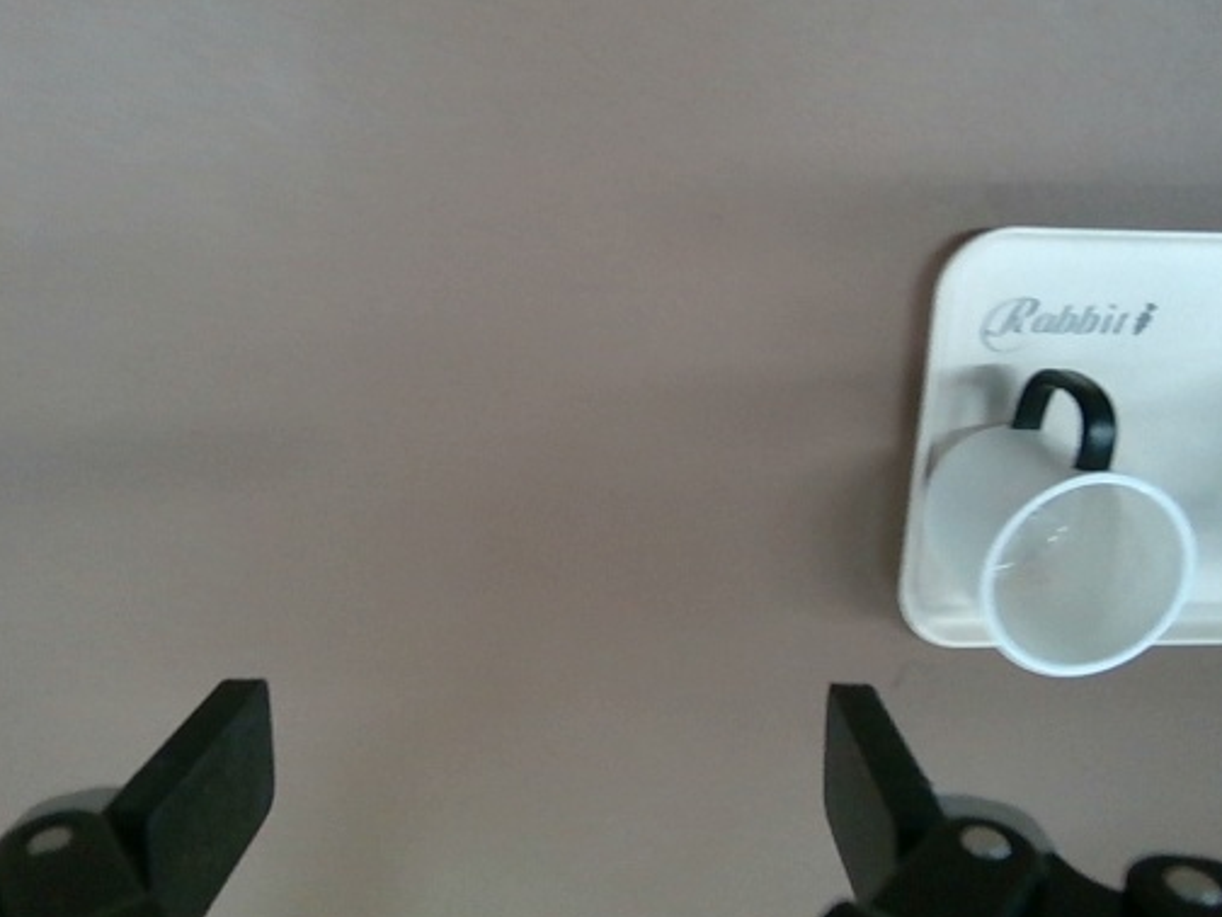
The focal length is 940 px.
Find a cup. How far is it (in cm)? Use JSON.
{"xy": [1075, 556], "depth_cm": 47.4}
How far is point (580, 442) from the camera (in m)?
0.466
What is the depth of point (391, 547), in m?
0.474
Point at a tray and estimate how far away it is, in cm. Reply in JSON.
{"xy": [1211, 333], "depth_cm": 46.7}
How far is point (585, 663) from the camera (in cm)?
49.8
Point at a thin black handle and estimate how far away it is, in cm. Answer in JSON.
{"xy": [1097, 442], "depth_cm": 40.0}
